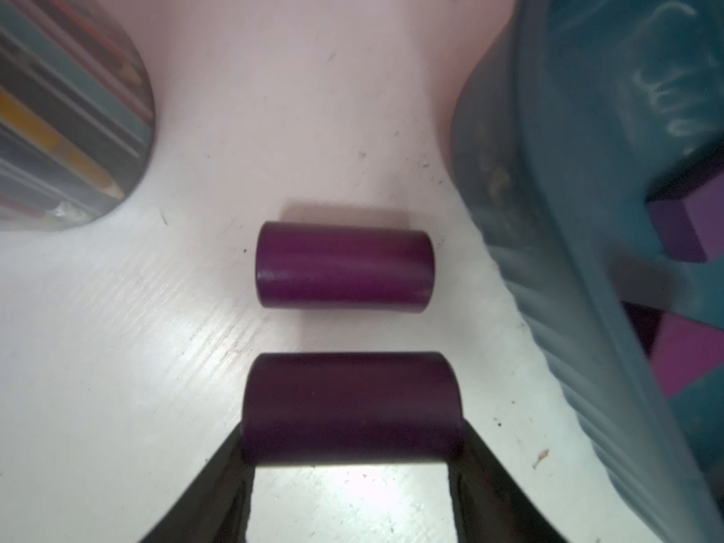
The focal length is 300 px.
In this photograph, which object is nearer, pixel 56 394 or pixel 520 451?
pixel 56 394

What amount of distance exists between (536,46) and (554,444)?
16.1 centimetres

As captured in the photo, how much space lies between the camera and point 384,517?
14.5 centimetres

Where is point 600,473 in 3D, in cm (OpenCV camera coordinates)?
(11.8, 9.4, 15.8)

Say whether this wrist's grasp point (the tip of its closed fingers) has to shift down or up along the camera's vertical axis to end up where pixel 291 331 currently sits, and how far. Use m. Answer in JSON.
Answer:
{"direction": "up", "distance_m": 0.025}

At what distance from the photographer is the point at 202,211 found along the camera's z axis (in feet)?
0.39

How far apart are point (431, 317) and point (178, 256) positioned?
0.357ft

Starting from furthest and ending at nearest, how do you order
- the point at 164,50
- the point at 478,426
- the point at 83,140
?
the point at 478,426, the point at 164,50, the point at 83,140

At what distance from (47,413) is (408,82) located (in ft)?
0.63

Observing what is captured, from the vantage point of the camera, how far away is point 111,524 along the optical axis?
127mm

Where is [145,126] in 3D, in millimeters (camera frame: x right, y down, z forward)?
(-79, -49, 106)

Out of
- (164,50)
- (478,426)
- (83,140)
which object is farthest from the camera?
(478,426)

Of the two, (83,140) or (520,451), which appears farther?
(520,451)

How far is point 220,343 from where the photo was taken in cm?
12.5

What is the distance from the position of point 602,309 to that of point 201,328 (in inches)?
5.20

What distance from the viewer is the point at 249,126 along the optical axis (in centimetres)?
11.6

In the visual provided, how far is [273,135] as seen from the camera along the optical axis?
118 millimetres

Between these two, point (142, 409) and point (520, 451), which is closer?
point (142, 409)

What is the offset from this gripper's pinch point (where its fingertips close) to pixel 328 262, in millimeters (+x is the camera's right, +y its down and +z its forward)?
(-7, -52, 7)

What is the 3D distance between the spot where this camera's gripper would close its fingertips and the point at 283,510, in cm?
7.4

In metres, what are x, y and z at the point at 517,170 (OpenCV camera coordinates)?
(0.035, -0.022, 0.071)

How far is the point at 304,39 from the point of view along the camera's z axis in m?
0.12

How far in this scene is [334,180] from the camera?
0.404 ft

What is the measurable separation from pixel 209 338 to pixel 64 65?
0.09 metres

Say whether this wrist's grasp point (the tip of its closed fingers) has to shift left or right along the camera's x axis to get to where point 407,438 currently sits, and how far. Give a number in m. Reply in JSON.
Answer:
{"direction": "right", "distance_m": 0.017}

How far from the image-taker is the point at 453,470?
89mm
